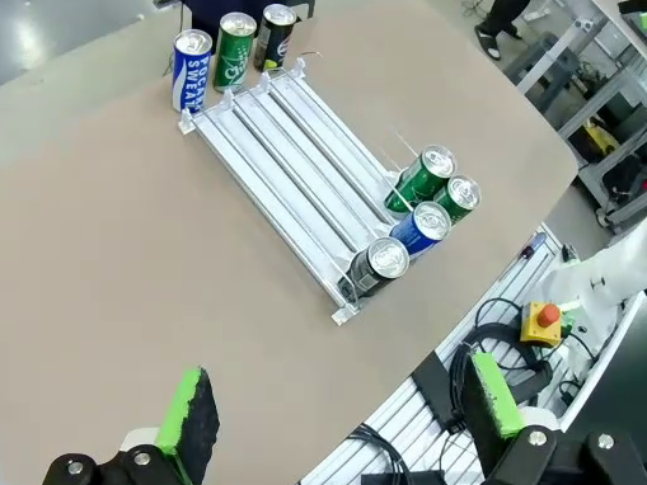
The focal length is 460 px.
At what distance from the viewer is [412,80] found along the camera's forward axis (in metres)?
0.854

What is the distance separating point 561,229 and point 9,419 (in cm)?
227.3

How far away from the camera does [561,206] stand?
214.3 cm

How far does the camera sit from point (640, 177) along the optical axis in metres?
2.219

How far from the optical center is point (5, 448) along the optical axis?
16.74 inches

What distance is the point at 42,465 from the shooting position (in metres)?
0.434

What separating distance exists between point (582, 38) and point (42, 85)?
2.841 m

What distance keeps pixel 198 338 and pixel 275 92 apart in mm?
416

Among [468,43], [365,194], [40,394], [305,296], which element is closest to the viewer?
[40,394]

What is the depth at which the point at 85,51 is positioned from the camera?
1.704 metres

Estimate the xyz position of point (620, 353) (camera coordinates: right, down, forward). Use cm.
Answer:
(67.2, 24.7, 86.7)

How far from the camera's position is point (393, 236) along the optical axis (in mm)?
552

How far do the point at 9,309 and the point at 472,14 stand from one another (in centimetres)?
301.3

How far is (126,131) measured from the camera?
0.633 metres

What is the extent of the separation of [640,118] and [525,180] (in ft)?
6.662

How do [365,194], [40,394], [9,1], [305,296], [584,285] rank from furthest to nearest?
[9,1] → [584,285] → [365,194] → [305,296] → [40,394]

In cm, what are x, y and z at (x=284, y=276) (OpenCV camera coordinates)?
(-5.3, 4.6, 62.2)

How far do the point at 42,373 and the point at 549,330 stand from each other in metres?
0.849

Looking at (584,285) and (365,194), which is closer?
(365,194)

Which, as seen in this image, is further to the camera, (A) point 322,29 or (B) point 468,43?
(B) point 468,43

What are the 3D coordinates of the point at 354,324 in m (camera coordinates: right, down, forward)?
(0.042, 0.112, 0.626)

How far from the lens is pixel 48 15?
67.88 inches

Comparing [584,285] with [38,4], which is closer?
[584,285]
